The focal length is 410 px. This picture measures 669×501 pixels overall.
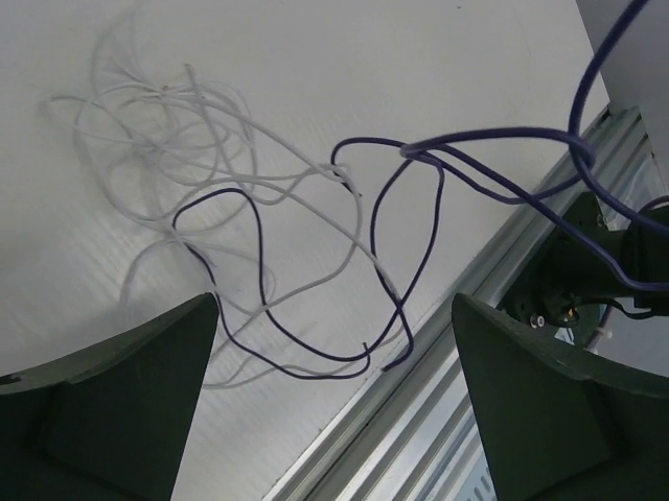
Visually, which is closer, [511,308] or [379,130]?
[379,130]

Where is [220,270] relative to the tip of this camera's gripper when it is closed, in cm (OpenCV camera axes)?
(-6.2, -1.0, 7.4)

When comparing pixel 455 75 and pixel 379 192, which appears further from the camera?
pixel 455 75

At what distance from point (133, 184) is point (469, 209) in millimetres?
257

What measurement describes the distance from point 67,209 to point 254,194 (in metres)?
0.093

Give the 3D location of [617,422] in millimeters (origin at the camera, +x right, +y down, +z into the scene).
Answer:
(43, 25, 62)

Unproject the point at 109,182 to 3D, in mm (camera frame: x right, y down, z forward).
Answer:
(-110, -36, 196)

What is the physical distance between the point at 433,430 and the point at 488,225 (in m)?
0.177

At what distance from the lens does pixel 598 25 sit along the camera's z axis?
19.56 inches

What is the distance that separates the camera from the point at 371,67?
293 mm

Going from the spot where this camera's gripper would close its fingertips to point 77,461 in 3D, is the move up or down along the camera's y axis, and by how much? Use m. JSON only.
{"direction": "down", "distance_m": 0.019}

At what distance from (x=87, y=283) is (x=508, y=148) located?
14.02 inches

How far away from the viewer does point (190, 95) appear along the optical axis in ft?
0.723

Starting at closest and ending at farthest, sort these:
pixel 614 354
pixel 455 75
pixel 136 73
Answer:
pixel 136 73
pixel 455 75
pixel 614 354

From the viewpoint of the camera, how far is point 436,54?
0.333 metres

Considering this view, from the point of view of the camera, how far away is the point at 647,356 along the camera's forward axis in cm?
51.9

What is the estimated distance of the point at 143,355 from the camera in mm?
95

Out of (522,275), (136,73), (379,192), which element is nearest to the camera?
(136,73)

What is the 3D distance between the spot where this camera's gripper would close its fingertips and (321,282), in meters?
0.110

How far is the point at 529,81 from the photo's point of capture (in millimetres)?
409

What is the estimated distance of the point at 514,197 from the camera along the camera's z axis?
0.387 m

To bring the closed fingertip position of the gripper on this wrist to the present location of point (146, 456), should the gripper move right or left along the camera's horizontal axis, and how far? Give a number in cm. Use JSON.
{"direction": "left", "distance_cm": 4.4}

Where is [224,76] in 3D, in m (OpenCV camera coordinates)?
(-0.064, -0.102, 0.231)

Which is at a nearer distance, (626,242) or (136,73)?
(136,73)

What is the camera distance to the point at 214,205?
0.735 feet

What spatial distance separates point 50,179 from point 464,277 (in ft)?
0.938

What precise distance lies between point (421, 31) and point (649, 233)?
243 mm
